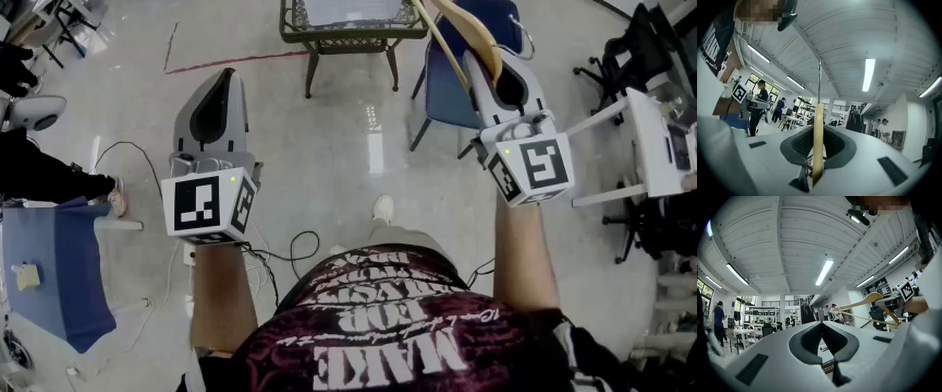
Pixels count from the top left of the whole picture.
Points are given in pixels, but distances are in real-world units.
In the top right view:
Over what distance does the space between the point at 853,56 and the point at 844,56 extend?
0.712 ft

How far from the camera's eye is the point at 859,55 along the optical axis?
3.497 ft

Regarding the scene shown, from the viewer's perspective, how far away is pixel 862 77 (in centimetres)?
163.1

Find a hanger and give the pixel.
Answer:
[817,157]

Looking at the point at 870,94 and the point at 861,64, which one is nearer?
the point at 861,64

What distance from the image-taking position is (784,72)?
2.442 meters

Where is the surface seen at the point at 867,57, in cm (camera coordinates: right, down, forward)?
(117.2, -97.1, 100.1)

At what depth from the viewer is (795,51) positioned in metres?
1.480

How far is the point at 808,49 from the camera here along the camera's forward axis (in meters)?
1.188

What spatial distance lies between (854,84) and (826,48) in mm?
1711

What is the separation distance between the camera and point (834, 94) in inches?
142.09

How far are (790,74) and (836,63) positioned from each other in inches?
92.48

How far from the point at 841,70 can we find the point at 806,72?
1.479 metres

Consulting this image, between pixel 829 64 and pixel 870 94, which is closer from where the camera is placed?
pixel 829 64

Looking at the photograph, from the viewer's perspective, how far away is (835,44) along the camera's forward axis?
40.96 inches

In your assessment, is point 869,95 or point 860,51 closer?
point 860,51

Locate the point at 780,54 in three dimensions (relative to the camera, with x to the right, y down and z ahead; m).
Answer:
(-1.455, -1.615, 1.643)

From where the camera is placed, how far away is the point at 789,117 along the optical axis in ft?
9.540
